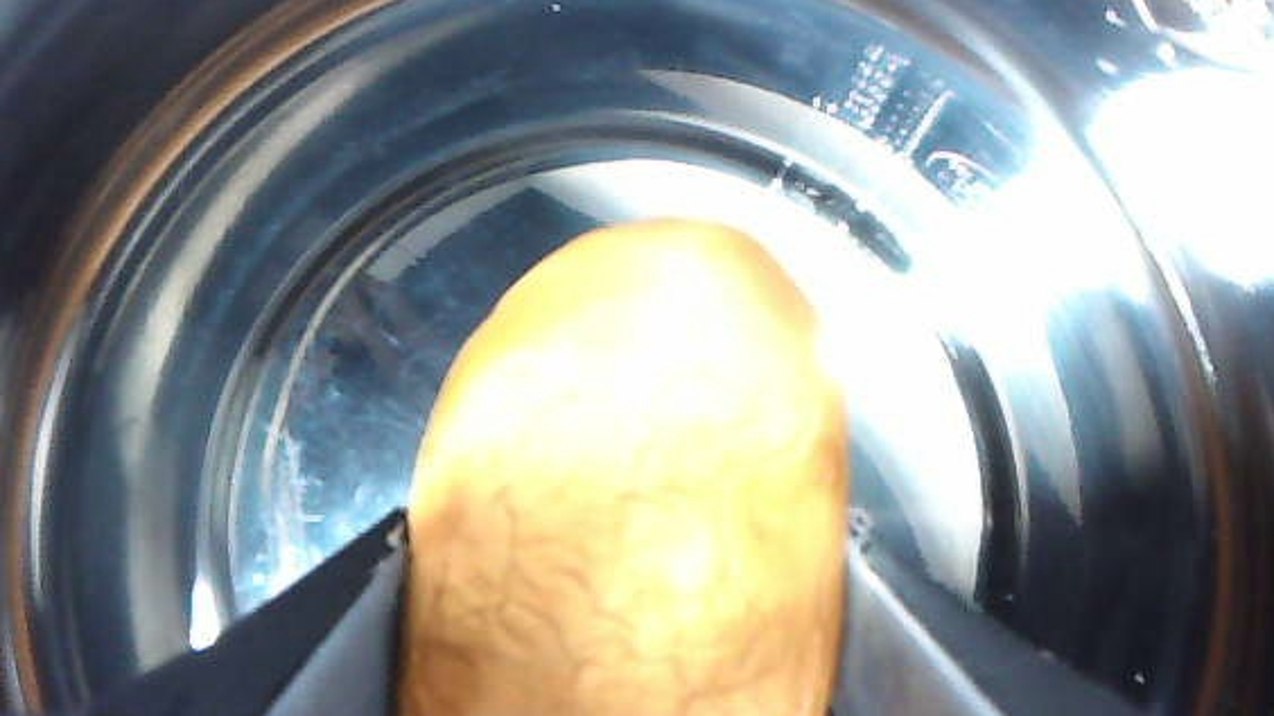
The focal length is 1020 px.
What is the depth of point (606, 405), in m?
0.109
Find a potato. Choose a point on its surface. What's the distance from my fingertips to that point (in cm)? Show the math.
Where the fingertips would meet: pixel (631, 534), depth ≈ 13.4 cm
Potato: pixel (620, 545), depth ≈ 10.4 cm
Ahead = object depth − fingertip depth = 10.4 − 13.4 = -3.0 cm
Right of the fingertips ≈ -0.1 cm
Down from the fingertips ≈ -0.5 cm
Distance = √(ahead² + right² + down²) = √((-3.0)² + (-0.1)² + (-0.5)²) = 3.0 cm
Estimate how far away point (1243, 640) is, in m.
0.133
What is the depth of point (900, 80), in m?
0.154
